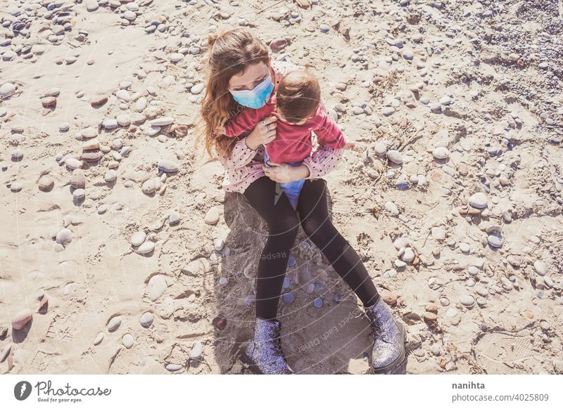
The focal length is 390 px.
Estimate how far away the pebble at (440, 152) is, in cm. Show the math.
Endpoints: (432, 152), (449, 152)
Actual size ~ 15.9 cm
Size in the image = 449 - 432 = 17 px
Distance from the camera = focal length * actual size / size in the image = 390 * 15.9 / 17 = 364.8 cm
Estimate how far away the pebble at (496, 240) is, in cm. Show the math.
Endpoints: (486, 240), (503, 240)
Actual size ~ 13.4 cm
Size in the image = 503 - 486 = 17 px
Distance from the camera = focal length * actual size / size in the image = 390 * 13.4 / 17 = 307.4 cm
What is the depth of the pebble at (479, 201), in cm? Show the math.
Endpoints: (468, 200), (488, 200)
Actual size ~ 16.8 cm
Size in the image = 488 - 468 = 20 px
Distance from the camera = focal length * actual size / size in the image = 390 * 16.8 / 20 = 327.6 cm
